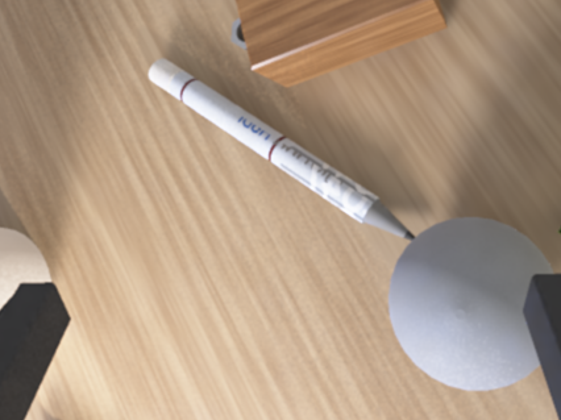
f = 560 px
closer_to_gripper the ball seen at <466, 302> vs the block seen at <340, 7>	the ball
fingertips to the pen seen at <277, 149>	0.10m
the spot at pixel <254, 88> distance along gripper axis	0.12m
